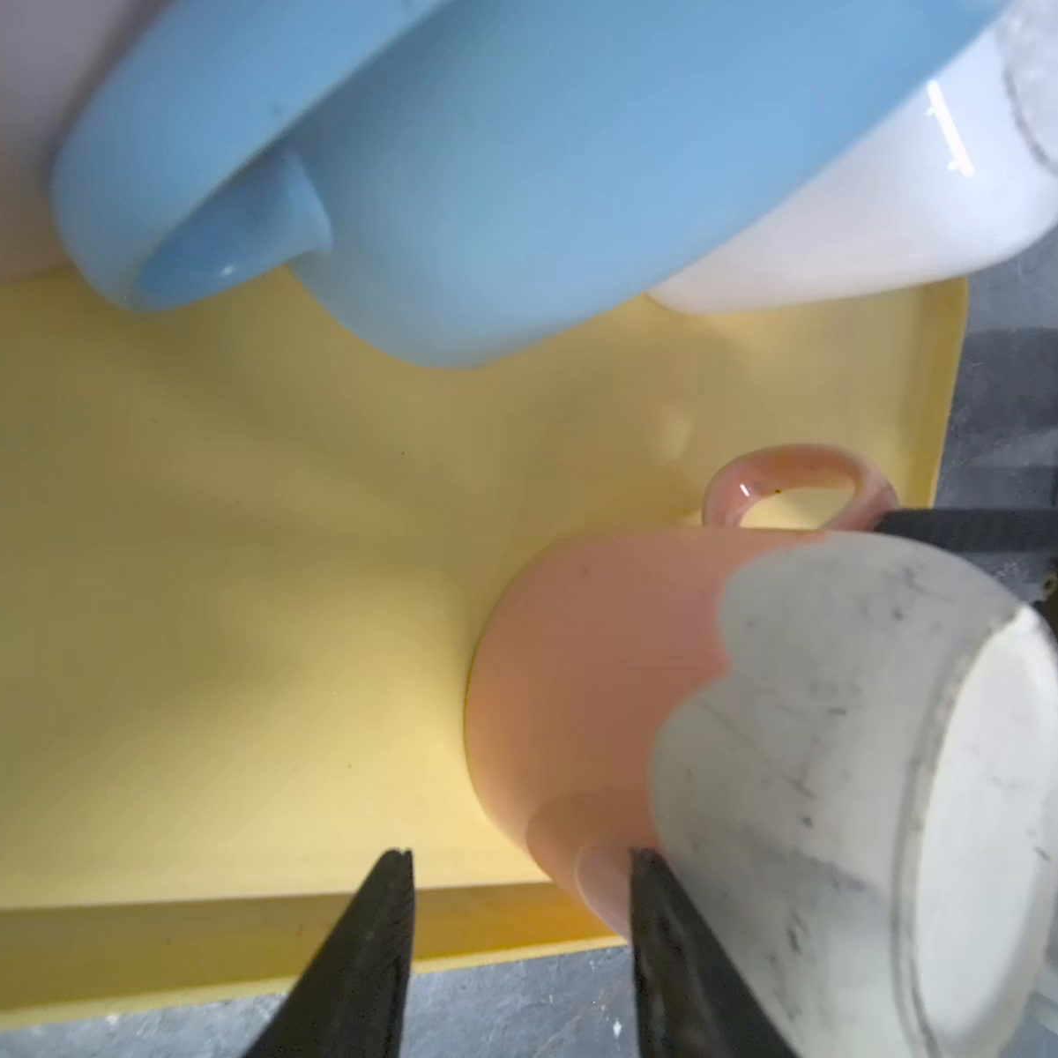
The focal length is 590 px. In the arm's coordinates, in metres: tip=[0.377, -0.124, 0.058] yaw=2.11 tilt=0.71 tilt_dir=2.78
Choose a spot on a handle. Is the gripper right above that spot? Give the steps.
Handle: pixel (766, 472)
Spot straight below the gripper: (394, 769)
Error right in the picture ~ 0.102 m
Error up in the picture ~ 0.066 m
Picture right, in the arm's axes = (cos(yaw), sin(yaw)) = (cos(2.11), sin(2.11)) = (-0.513, 0.858)
Picture up, in the arm's axes = (-sin(yaw), cos(yaw)) = (-0.858, -0.513)
Move = error right * picture right + error up * picture up = 0.102 * (-0.513, 0.858) + 0.066 * (-0.858, -0.513) = (-0.109, 0.054) m
Goal = tip + move = (0.377, -0.124) + (-0.109, 0.054) = (0.268, -0.070) m
Distance to move = sqrt((-0.109)**2 + 0.054**2) = 0.122 m
Lined up (within 0.02 m)? 0.122 >= 0.02, so no
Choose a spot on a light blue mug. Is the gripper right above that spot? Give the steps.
Light blue mug: pixel (484, 163)
Spot straight below the gripper: (394, 769)
Error right in the picture ~ -0.011 m (measured in the arm's xy plane; from this camera angle, the point appears right of the landing spot)
Error up in the picture ~ 0.096 m
Picture right, in the arm's axes = (cos(yaw), sin(yaw)) = (cos(2.11), sin(2.11)) = (-0.513, 0.858)
Picture up, in the arm's axes = (-sin(yaw), cos(yaw)) = (-0.858, -0.513)
Move = error right * picture right + error up * picture up = -0.011 * (-0.513, 0.858) + 0.096 * (-0.858, -0.513) = (-0.077, -0.059) m
Goal = tip + move = (0.377, -0.124) + (-0.077, -0.059) = (0.300, -0.183) m
Distance to move = sqrt((-0.077)**2 + (-0.059)**2) = 0.097 m
Lined up (within 0.02 m)? 0.097 >= 0.02, so no
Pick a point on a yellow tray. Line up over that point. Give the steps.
Yellow tray: pixel (96, 567)
Spot straight below the gripper: (394, 769)
Error right in the picture ~ -0.053 m
Error up in the picture ~ 0.046 m
Picture right, in the arm's axes = (cos(yaw), sin(yaw)) = (cos(2.11), sin(2.11)) = (-0.513, 0.858)
Picture up, in the arm's axes = (-sin(yaw), cos(yaw)) = (-0.858, -0.513)
Move = error right * picture right + error up * picture up = -0.053 * (-0.513, 0.858) + 0.046 * (-0.858, -0.513) = (-0.012, -0.069) m
Goal = tip + move = (0.377, -0.124) + (-0.012, -0.069) = (0.365, -0.193) m
Distance to move = sqrt((-0.012)**2 + (-0.069)**2) = 0.070 m
Lined up already (within 0.02 m)? 0.070 >= 0.02, so no
